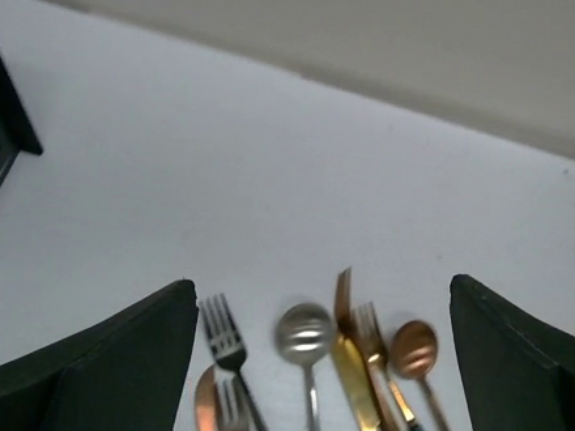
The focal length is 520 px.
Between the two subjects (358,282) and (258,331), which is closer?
(258,331)

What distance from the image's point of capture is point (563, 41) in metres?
0.46

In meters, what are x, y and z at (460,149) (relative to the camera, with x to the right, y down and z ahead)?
(0.193, -0.073, 0.559)

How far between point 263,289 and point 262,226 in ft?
0.20

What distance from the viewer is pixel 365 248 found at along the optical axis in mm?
485

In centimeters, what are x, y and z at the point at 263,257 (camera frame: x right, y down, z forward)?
(-2.1, 3.8, 46.3)

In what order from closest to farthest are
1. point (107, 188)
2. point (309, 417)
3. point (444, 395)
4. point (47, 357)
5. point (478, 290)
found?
point (47, 357) < point (478, 290) < point (309, 417) < point (444, 395) < point (107, 188)

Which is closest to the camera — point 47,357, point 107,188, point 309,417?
point 47,357

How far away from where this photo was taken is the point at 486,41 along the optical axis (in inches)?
18.91

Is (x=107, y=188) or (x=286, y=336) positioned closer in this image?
(x=286, y=336)

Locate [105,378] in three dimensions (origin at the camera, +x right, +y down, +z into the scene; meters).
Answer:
(-0.032, 0.029, 0.095)

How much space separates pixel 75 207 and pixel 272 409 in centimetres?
23.5

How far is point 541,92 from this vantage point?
1.720ft

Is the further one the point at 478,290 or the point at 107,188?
the point at 107,188

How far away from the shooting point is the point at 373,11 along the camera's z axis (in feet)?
1.57

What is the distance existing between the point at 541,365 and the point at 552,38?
47.5 centimetres

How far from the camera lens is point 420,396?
1.420 ft

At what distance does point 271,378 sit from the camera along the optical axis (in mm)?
419

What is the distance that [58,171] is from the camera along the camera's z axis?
465mm

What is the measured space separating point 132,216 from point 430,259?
0.908ft

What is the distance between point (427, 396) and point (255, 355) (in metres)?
0.15

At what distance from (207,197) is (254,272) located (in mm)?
82

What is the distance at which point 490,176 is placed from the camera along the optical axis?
551 millimetres
